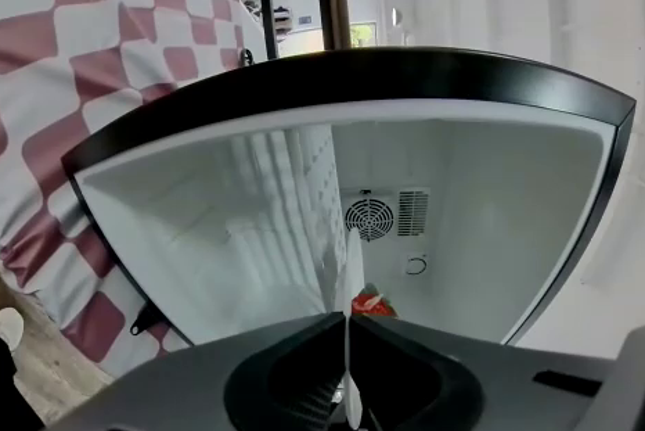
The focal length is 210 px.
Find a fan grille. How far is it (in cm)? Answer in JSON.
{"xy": [373, 221], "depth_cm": 34.6}
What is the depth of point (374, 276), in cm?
43.4
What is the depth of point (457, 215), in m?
0.299
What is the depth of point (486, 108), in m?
0.078
